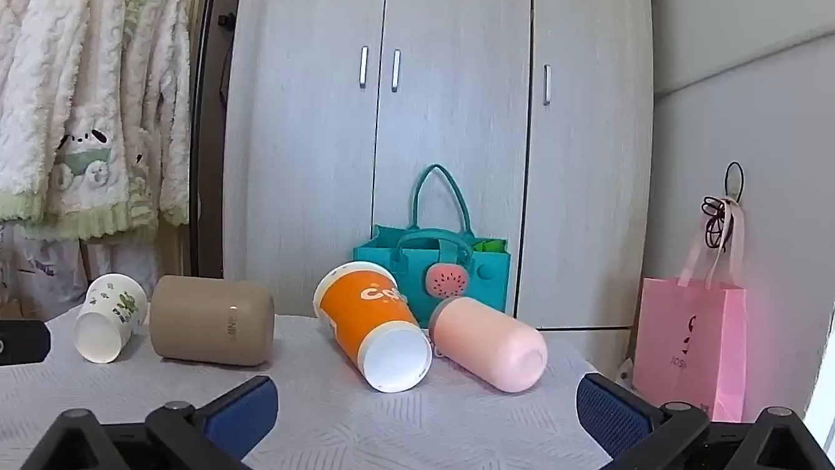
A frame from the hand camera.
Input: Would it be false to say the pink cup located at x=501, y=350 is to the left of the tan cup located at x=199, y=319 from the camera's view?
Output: Yes.
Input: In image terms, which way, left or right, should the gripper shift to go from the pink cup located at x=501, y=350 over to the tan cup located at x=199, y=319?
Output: Left.
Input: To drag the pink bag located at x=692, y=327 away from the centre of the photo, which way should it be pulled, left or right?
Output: Right.
